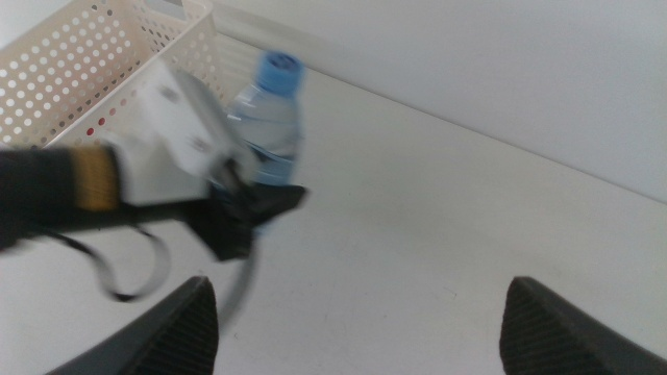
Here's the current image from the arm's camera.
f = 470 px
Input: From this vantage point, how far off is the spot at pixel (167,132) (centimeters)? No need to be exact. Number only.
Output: 28
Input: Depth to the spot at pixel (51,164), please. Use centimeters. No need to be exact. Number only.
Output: 26
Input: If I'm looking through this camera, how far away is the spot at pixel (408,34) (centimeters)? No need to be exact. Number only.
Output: 56
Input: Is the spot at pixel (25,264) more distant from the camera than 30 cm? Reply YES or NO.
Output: YES
